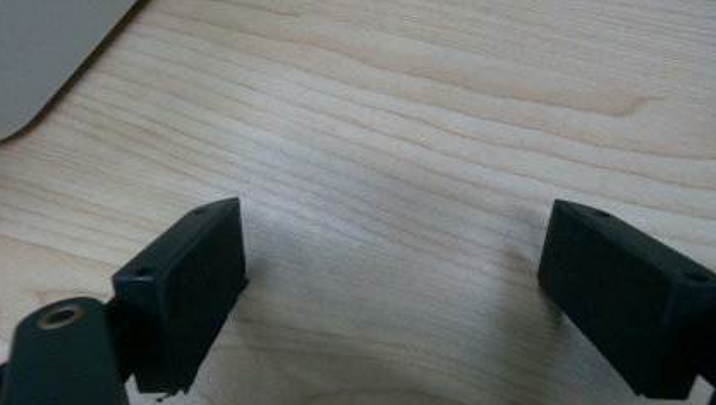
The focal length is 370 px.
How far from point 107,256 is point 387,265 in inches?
3.10

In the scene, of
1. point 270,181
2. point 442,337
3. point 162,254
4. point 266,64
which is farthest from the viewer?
point 266,64

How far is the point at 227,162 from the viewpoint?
11.8cm

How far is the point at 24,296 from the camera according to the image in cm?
9.8

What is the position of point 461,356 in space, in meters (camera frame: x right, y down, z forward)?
(0.025, 0.038, 0.092)

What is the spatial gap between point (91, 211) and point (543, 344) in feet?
0.43

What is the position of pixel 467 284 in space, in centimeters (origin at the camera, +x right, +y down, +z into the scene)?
(2.9, 2.2, 10.0)

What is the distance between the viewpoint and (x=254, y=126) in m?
0.12

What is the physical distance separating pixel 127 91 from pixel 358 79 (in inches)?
3.26

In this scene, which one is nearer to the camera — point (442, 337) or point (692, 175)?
point (442, 337)

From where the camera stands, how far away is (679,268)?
0.06 m

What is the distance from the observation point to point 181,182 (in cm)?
11.5

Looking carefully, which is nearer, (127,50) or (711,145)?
(711,145)

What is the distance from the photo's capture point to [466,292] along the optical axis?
0.10 meters

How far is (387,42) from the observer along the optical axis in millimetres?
144

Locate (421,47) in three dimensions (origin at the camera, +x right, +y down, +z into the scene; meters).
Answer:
(0.024, -0.059, 0.142)

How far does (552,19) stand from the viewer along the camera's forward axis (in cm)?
14.9

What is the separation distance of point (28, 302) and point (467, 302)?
0.12m

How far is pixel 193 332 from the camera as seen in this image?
0.222 feet

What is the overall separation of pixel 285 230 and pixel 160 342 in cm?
5.0

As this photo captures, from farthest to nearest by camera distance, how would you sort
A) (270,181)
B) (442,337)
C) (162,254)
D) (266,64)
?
(266,64), (270,181), (442,337), (162,254)

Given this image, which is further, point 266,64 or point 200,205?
point 266,64

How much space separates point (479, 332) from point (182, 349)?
6.9 centimetres
